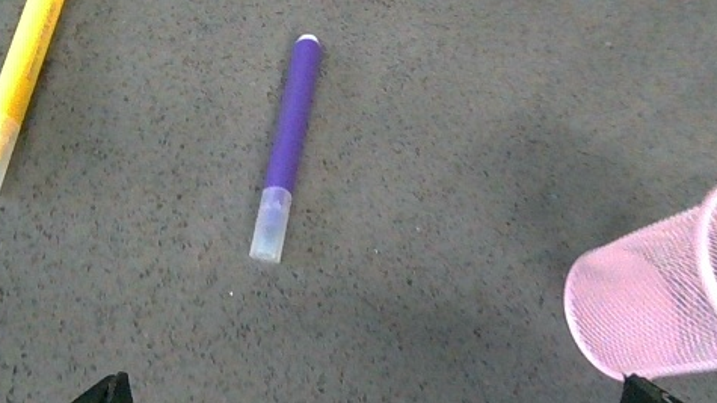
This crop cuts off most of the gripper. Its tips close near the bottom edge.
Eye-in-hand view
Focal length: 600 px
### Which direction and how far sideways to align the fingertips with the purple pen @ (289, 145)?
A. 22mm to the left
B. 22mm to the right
A. 22mm to the left

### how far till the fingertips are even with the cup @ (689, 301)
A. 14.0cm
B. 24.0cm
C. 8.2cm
A. 14.0cm

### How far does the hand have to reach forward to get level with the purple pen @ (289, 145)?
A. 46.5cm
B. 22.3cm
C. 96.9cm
B. 22.3cm

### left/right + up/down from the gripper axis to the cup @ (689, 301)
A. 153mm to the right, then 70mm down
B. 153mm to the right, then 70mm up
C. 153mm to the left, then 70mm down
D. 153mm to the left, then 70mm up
A. 153mm to the right, then 70mm down

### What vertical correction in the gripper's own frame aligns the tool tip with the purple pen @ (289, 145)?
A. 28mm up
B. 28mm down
B. 28mm down

